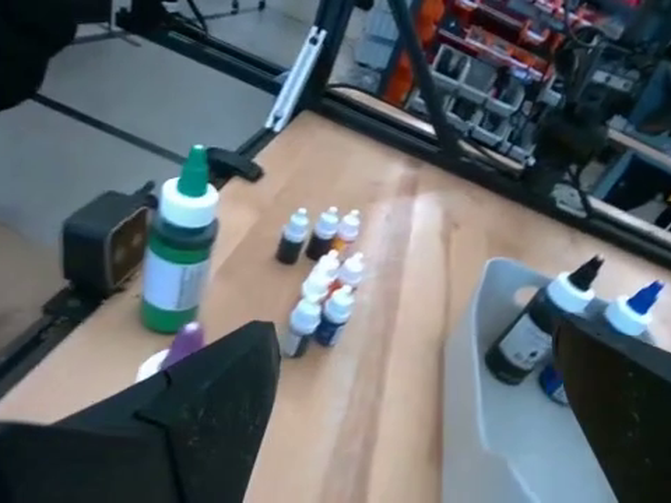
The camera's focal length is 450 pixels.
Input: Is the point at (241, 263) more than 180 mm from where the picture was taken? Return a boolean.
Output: True
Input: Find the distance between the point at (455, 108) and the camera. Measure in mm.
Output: 2146 mm.
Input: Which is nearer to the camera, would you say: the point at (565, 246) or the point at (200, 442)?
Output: The point at (200, 442).
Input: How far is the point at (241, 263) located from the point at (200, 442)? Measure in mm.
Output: 292 mm.
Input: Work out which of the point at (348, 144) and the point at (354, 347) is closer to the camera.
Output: The point at (354, 347).
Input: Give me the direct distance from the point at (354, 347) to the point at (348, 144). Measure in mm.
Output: 349 mm.
